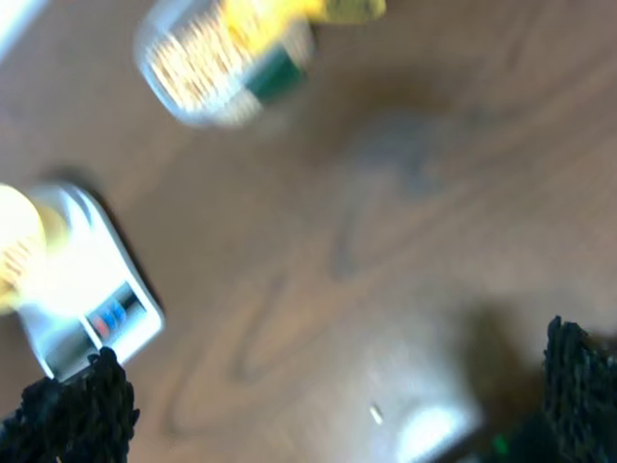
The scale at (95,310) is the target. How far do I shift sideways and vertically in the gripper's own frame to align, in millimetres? Left: 236 millimetres / down: 184 millimetres
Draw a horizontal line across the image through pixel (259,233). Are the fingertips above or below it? Below
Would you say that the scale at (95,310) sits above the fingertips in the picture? Yes
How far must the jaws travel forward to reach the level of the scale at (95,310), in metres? 0.283 metres
